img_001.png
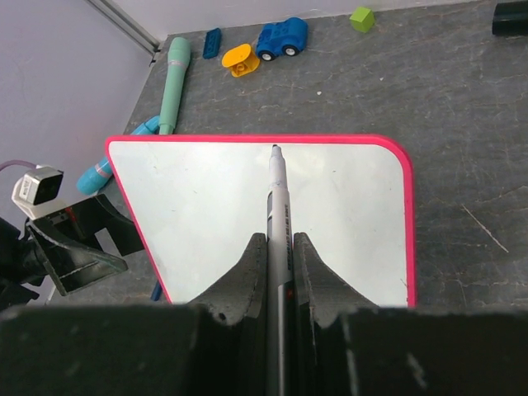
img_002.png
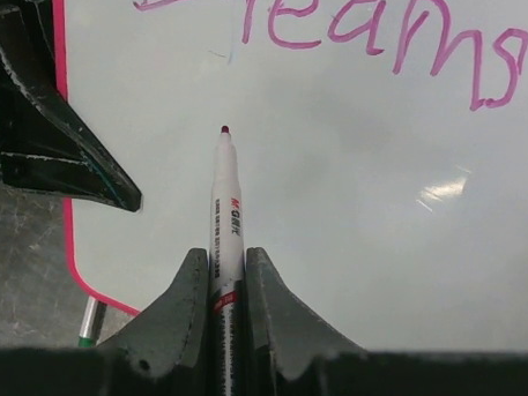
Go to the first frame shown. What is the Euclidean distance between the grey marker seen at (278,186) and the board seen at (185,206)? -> 9.8 inches
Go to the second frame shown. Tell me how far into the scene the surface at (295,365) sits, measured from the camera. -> 2.7 inches
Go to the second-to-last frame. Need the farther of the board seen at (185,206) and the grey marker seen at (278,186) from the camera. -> The board
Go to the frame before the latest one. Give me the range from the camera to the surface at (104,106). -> 33.5 inches
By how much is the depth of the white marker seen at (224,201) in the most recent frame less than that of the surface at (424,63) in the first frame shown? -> 12.7 inches
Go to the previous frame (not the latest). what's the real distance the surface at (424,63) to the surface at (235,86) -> 13.2 inches
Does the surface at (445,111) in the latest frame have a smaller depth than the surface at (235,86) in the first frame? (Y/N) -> Y
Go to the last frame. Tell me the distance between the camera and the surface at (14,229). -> 14.7 inches
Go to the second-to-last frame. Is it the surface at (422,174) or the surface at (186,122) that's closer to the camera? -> The surface at (422,174)
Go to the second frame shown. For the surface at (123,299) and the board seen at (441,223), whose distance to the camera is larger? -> The surface at (123,299)
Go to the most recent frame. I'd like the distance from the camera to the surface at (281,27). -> 8.3 inches
